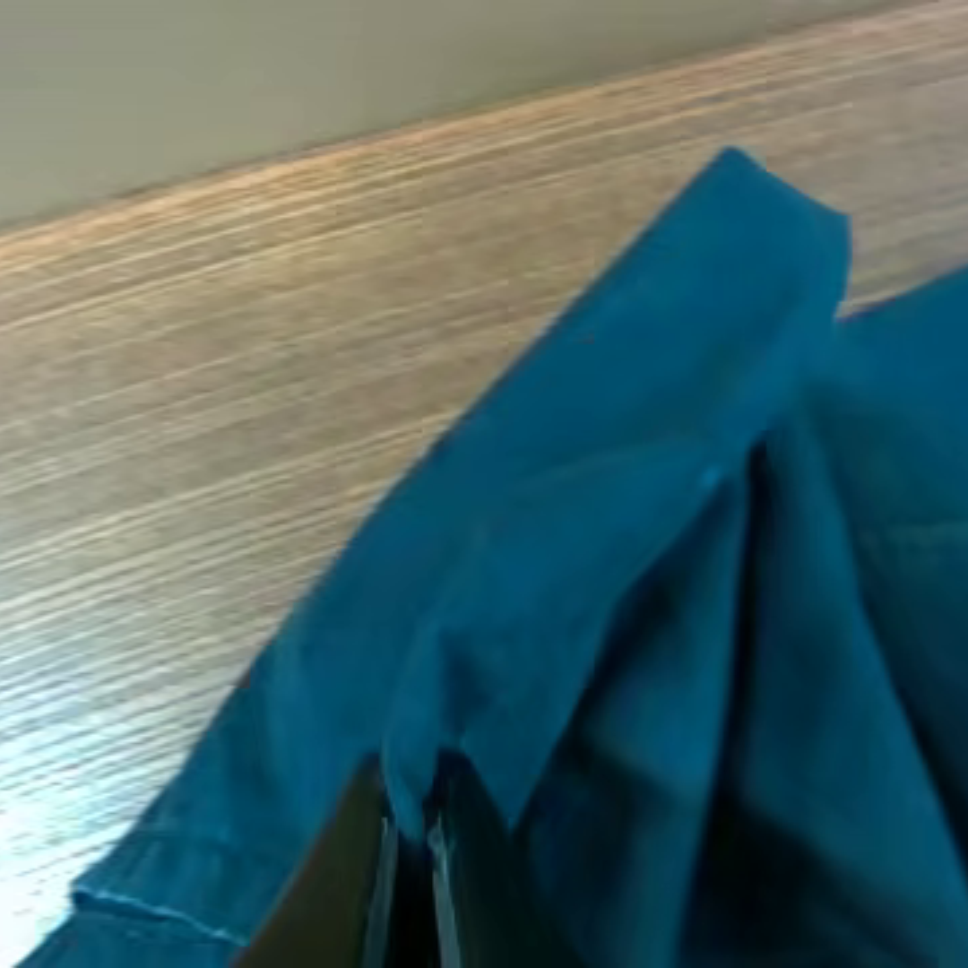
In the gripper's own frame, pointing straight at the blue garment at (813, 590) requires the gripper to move down.
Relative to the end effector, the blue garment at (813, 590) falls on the right.
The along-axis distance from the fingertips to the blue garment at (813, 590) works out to 9.5 centimetres.
